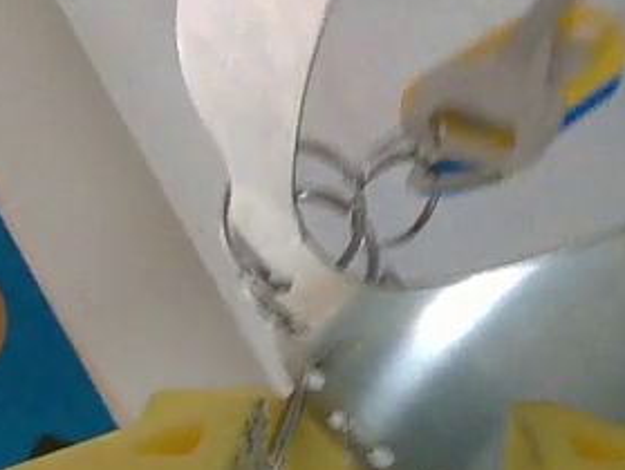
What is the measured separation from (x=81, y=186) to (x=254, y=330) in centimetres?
21.2

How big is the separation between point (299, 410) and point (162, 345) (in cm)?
69.5

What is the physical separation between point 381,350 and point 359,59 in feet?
0.558

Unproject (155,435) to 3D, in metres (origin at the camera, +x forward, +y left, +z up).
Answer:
(0.085, 0.014, -0.018)

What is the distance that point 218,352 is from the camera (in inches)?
33.07

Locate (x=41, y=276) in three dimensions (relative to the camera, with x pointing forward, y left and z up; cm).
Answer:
(80.8, 23.9, -3.4)

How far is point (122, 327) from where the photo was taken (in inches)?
32.29

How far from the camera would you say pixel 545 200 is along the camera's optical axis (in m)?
0.237

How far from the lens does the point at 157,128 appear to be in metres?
0.677

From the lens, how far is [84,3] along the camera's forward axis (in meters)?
0.683

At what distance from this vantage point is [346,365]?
0.145 metres

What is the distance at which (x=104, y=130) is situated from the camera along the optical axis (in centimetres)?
83.1

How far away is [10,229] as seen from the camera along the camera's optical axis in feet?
2.642

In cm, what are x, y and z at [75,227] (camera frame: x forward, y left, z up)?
(81.8, 21.4, 0.9)

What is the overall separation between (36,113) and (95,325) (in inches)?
7.92

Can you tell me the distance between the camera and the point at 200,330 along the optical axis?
837 mm
